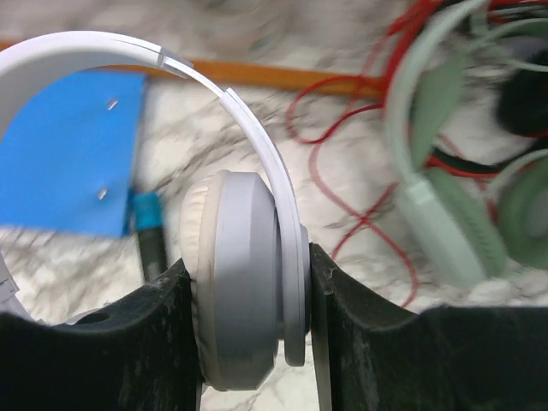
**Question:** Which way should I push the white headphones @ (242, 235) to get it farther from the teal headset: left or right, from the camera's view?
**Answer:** left

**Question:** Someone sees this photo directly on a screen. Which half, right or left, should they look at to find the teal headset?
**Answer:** right

